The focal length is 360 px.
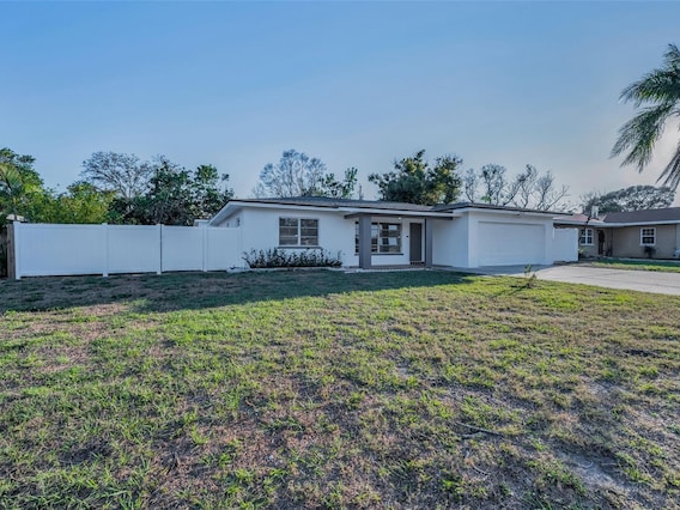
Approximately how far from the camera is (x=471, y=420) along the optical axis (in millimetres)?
2706

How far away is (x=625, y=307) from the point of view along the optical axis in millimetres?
6599

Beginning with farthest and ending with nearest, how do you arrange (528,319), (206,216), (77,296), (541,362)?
(206,216), (77,296), (528,319), (541,362)

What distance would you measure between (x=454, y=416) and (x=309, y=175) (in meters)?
36.3

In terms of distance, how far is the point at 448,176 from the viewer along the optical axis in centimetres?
3089

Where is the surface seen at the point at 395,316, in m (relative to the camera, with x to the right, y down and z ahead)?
(0.94, 1.04, 5.98)

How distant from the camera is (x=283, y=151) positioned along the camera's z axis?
37797 mm

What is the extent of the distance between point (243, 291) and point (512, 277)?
8.67 metres

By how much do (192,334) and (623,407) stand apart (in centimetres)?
480

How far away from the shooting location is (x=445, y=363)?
3852mm

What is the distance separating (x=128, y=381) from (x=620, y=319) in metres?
6.99

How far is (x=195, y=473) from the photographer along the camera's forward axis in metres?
2.16

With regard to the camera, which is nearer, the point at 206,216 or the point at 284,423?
the point at 284,423

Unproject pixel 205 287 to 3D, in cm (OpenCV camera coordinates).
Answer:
(-339, 83, 911)

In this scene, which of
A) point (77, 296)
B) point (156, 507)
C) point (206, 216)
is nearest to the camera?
point (156, 507)

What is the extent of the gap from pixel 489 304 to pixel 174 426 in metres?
6.01

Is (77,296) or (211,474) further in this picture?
(77,296)

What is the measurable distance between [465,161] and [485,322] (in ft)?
102

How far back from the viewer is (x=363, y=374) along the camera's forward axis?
3.57 metres

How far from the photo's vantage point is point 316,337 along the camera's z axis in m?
4.83

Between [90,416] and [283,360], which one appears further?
[283,360]

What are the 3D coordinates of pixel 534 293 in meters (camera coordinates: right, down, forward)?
(4.56, 0.91, 8.20)

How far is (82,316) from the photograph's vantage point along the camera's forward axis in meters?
6.04
